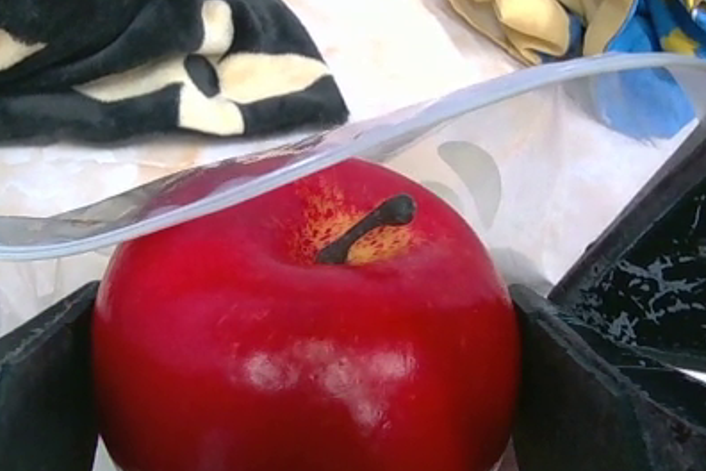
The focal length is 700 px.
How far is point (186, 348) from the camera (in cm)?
10.5
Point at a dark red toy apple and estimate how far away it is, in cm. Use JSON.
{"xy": [307, 347], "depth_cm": 10.3}
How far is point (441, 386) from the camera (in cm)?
10.7
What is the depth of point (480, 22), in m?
0.468
